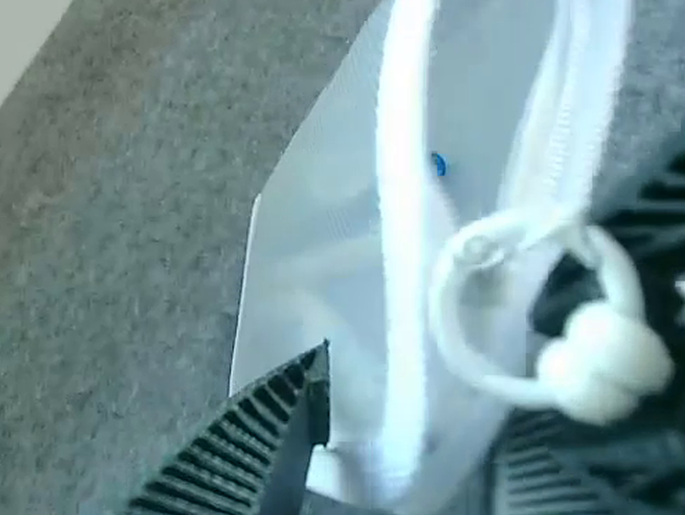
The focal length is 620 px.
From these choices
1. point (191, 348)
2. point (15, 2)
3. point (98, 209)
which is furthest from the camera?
point (15, 2)

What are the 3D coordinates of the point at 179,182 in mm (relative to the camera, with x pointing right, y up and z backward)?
(-92, 42, -353)

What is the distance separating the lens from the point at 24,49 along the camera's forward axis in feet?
1.48

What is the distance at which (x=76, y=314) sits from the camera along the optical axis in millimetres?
345

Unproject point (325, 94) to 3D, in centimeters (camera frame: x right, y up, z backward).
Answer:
(-0.9, 8.7, -33.7)

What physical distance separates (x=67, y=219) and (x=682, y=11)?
34.1cm

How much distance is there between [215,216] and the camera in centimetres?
33.4

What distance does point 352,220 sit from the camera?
0.940 ft

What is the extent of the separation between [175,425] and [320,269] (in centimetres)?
10.2

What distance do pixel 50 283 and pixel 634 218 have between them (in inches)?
13.59

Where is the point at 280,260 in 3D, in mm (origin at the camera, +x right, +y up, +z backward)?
(-30, -2, -305)

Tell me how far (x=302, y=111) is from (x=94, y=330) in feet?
0.53

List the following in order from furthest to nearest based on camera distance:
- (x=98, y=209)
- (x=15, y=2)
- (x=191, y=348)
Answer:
1. (x=15, y=2)
2. (x=98, y=209)
3. (x=191, y=348)

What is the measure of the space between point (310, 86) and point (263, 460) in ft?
0.90

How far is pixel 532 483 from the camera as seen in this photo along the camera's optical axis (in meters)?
0.08

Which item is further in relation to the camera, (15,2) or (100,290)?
(15,2)

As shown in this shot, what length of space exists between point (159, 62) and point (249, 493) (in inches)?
14.11

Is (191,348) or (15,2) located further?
(15,2)

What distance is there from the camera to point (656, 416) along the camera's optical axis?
0.271 ft

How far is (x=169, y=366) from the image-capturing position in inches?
12.18

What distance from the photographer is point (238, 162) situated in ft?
1.12

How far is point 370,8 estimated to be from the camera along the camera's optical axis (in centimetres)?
34.8

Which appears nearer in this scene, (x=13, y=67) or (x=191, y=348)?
(x=191, y=348)
